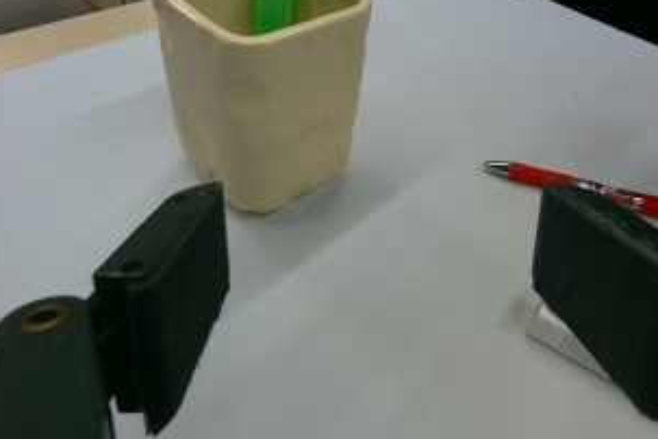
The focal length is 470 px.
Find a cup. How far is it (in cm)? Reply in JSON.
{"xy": [263, 85], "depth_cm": 19.8}
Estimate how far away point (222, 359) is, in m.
0.207
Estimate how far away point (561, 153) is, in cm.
33.4
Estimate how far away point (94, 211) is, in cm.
25.8
